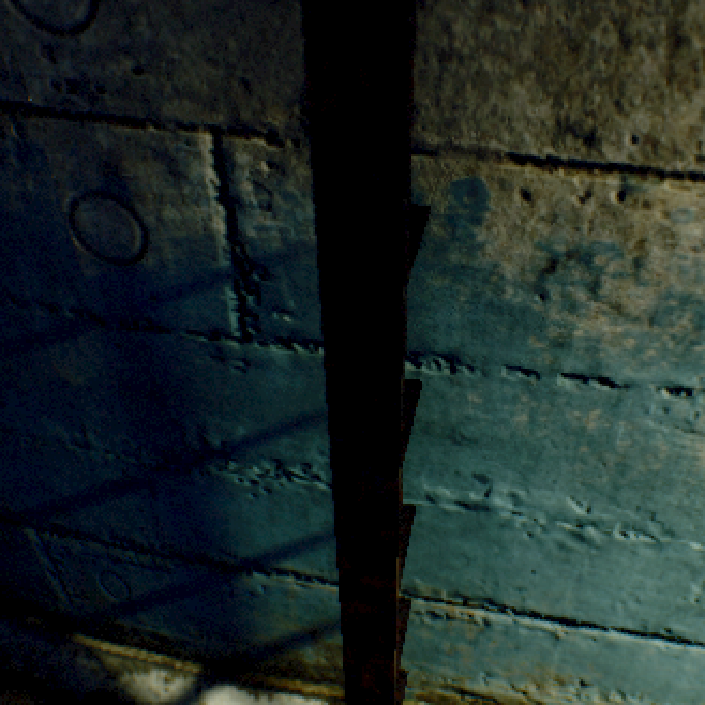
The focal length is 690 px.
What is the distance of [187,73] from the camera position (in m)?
0.83

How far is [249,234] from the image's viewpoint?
0.96 m

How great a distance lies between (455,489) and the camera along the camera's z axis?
1203mm

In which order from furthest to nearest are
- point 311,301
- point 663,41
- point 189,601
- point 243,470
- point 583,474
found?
point 189,601, point 243,470, point 583,474, point 311,301, point 663,41

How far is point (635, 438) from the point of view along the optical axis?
1.03 meters

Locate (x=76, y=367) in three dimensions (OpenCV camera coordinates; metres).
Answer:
(-0.45, 0.02, 1.23)

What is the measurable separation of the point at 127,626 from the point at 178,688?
0.21 meters

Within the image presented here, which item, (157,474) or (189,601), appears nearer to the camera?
(157,474)

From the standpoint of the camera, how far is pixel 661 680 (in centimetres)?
144

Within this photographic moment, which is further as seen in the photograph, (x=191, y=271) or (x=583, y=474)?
(x=583, y=474)

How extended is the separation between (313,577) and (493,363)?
712 millimetres

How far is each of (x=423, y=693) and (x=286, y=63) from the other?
149cm

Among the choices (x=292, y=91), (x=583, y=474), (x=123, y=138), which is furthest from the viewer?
(x=583, y=474)

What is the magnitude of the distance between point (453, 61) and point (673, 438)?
2.15 feet

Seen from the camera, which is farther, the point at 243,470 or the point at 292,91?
the point at 243,470

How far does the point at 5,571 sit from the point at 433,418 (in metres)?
1.30

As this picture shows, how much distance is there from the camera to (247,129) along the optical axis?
0.86m

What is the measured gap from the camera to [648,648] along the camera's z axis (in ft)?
4.53

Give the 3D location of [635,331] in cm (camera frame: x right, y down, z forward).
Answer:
(39, -3, 90)

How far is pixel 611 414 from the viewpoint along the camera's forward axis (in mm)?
1010

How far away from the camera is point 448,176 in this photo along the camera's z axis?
828 mm

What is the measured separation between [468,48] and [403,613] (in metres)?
1.11

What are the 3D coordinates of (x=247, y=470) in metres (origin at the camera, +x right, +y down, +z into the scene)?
(-0.18, 0.21, 1.30)
